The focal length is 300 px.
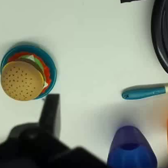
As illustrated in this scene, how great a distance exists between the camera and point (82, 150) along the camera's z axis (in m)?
0.100

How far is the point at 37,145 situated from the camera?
111 millimetres

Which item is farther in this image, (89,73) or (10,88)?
(89,73)

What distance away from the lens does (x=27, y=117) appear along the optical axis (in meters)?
0.563

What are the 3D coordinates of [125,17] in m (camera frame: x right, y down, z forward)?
(0.067, -0.109, 0.483)

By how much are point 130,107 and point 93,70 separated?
95 millimetres

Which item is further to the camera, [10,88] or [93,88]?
[93,88]

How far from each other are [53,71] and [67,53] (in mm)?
39

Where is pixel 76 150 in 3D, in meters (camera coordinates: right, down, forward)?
(-0.002, 0.022, 0.099)

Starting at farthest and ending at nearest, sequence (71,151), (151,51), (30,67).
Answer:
(151,51), (30,67), (71,151)

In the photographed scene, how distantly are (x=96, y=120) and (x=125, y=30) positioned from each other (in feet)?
0.571

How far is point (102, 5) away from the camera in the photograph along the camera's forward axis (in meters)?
0.478

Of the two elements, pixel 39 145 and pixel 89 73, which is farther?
pixel 89 73

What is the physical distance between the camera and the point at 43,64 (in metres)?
0.495

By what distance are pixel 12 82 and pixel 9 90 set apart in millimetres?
15

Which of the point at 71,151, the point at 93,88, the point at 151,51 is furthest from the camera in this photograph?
the point at 93,88

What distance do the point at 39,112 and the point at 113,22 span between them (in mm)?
214

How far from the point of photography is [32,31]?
502 mm

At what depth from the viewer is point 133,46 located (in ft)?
1.639

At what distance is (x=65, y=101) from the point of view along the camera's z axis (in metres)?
0.545

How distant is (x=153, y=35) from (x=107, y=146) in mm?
229

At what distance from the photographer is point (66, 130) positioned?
0.566 m

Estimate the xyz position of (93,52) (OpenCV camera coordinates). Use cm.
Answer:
(1.6, -5.4, 50.8)
